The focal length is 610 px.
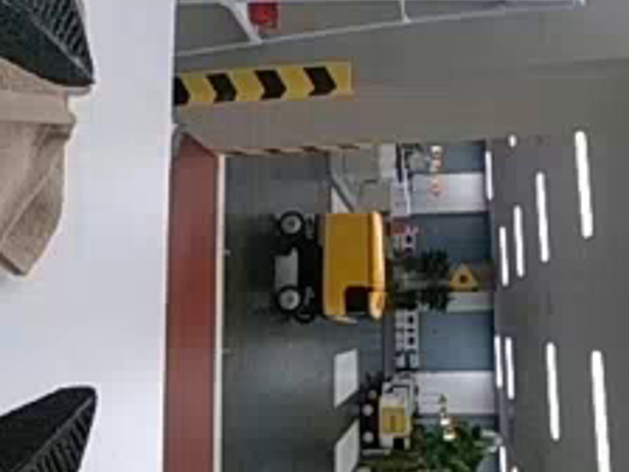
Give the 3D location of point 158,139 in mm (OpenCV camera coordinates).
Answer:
(-154, -96, 611)

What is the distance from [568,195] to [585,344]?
5.849 feet

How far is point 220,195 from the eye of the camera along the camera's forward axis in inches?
127.87

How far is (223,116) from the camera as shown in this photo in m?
2.605

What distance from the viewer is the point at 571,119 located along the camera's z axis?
2.587 meters

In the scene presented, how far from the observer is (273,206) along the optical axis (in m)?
4.354

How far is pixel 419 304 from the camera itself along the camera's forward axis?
12.922 metres

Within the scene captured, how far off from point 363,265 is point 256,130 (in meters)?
1.658

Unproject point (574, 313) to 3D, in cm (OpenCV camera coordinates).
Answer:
(304.0, 90.4, 702.2)

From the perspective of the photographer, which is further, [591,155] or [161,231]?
[591,155]

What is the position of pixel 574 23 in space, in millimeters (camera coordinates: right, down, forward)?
(897, -732, 2062)

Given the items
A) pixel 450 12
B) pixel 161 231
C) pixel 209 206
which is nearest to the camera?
pixel 161 231

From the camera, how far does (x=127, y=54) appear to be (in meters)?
0.561

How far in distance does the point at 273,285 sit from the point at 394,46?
7.903 feet

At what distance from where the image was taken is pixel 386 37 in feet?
7.145

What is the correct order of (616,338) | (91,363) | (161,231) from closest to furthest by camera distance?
(91,363), (161,231), (616,338)

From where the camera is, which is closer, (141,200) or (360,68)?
(141,200)

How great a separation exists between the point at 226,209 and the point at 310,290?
116.1cm

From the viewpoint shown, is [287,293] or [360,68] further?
[287,293]

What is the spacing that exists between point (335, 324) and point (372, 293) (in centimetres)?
294.9

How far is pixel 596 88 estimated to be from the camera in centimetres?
225.4

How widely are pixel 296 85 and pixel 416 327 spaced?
11125 millimetres

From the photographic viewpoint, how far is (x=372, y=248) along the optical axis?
13.677 ft
